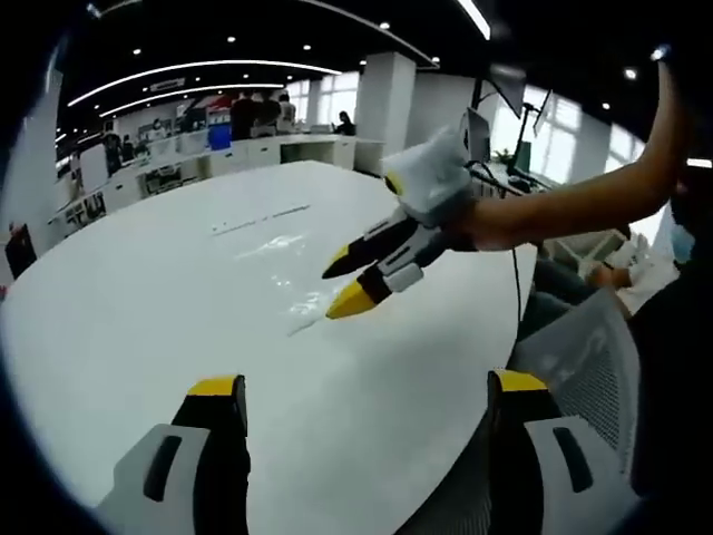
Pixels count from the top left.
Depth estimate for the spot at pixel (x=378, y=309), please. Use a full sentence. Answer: The camera depth at the spot at pixel (x=378, y=309) is 0.338 meters.
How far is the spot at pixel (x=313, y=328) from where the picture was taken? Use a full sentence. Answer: By my estimate, the spot at pixel (x=313, y=328) is 0.294 meters from the camera.
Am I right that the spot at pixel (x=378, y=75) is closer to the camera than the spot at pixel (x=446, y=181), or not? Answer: no
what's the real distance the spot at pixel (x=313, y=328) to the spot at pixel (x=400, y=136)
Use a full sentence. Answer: A string stretched from the spot at pixel (x=313, y=328) to the spot at pixel (x=400, y=136) would measure 4.550 meters.
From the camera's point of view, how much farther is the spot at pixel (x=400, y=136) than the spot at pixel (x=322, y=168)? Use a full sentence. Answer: The depth of the spot at pixel (x=400, y=136) exceeds that of the spot at pixel (x=322, y=168) by 2.888 meters.
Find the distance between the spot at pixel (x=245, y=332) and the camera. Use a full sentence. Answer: The spot at pixel (x=245, y=332) is at a depth of 0.269 meters.
